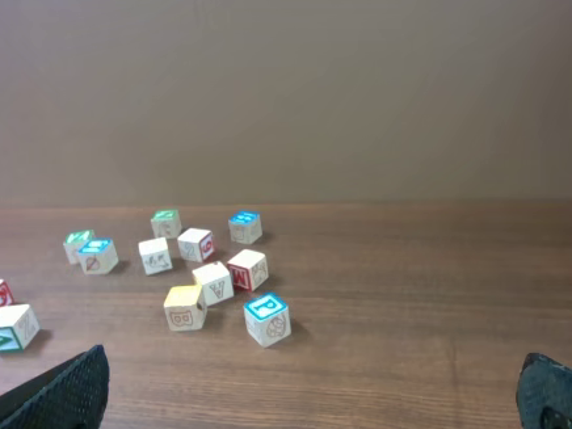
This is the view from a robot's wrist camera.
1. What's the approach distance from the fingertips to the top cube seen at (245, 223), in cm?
Roughly 40.5 centimetres
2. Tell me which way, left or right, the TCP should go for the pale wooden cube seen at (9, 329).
Left
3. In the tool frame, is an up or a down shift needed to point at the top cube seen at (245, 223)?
Down
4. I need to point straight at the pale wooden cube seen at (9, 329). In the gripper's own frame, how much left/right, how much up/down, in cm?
Left by 27.3 centimetres, then down by 17.6 centimetres
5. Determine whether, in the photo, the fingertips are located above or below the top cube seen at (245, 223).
Below
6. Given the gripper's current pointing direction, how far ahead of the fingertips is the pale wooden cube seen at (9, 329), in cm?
Roughly 22.7 centimetres
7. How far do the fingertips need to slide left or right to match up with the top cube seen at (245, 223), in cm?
Left by 8.6 centimetres
